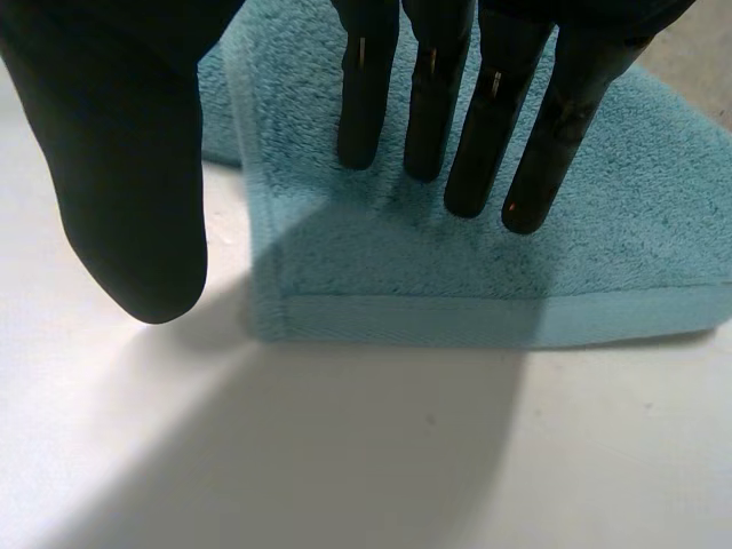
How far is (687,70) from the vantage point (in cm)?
55.7

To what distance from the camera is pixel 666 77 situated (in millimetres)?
572

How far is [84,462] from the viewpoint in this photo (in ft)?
0.689

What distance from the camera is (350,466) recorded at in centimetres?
22.3
